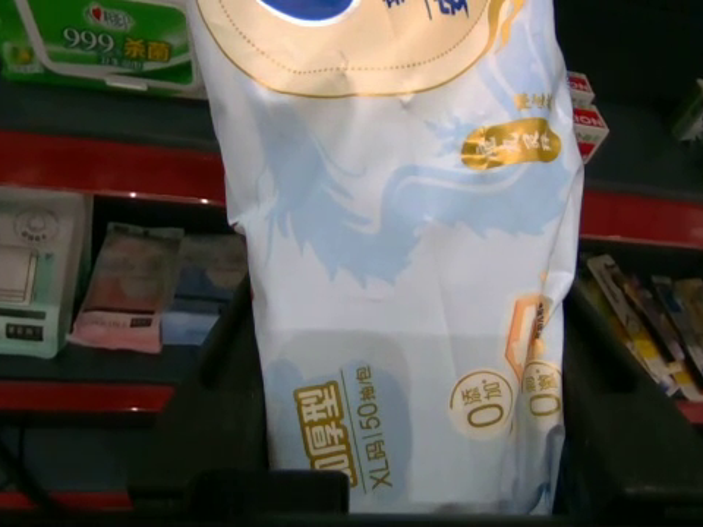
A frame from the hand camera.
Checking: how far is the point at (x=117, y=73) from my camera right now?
I'd say 347 millimetres.
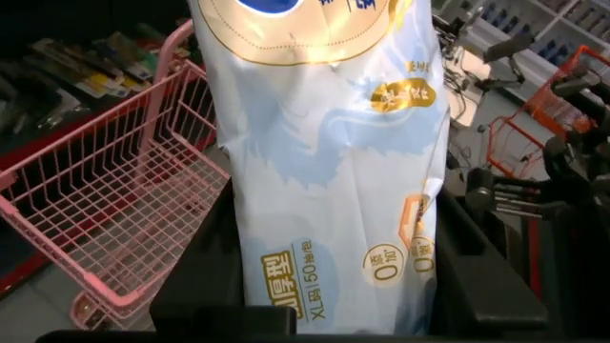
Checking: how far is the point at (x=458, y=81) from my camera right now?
I'd say 1424 millimetres.
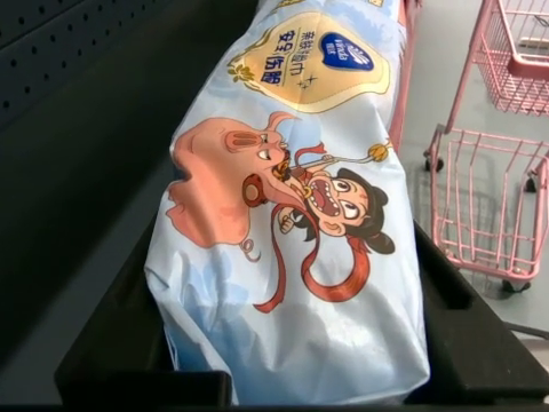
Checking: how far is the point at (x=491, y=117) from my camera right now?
I'd say 1883 millimetres.
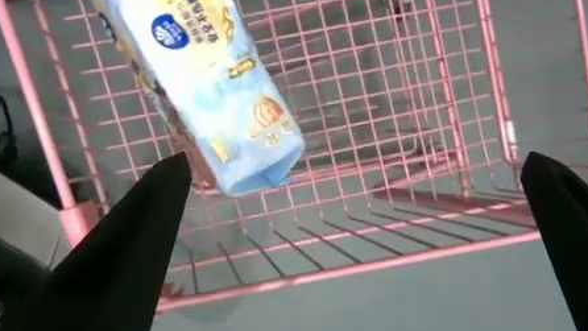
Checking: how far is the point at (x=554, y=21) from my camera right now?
I'd say 1141 millimetres.
